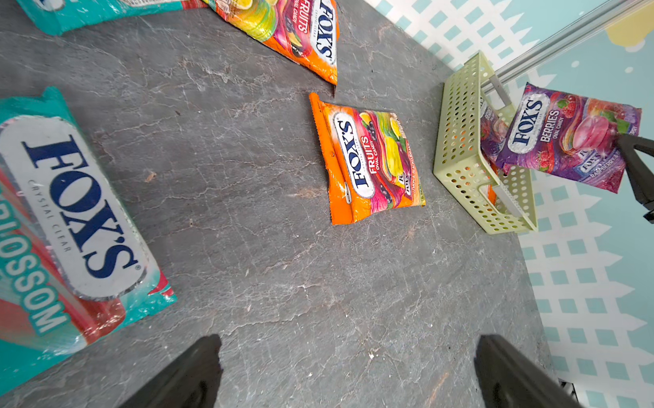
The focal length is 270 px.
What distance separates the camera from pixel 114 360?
16.1 cm

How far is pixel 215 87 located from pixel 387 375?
1.008 ft

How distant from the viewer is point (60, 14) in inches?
6.97

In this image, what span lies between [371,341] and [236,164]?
207 millimetres

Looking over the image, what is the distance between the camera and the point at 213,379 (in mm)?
95

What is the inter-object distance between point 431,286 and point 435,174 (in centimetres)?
17.1

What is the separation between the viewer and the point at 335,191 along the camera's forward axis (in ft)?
0.93

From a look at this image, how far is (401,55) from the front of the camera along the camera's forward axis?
0.48m

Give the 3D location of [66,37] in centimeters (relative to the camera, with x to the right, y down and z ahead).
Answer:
(-17.2, -10.4, 18.9)

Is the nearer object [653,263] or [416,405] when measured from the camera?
[416,405]

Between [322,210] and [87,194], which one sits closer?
[87,194]

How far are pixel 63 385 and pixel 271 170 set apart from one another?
18.0 centimetres

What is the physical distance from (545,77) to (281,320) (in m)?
0.83

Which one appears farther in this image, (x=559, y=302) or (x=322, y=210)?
(x=559, y=302)

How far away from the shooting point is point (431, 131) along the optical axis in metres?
0.47

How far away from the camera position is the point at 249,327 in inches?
8.11

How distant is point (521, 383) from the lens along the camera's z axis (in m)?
0.07

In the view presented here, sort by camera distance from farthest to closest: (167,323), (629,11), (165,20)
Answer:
1. (629,11)
2. (165,20)
3. (167,323)

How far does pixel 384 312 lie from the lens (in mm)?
291

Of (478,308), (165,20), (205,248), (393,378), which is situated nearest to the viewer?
(205,248)

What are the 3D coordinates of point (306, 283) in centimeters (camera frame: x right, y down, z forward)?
(-1.7, 6.7, 24.3)

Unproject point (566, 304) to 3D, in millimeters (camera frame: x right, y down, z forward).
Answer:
(562, 222, 586)

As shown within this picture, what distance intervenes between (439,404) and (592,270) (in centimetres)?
53.0
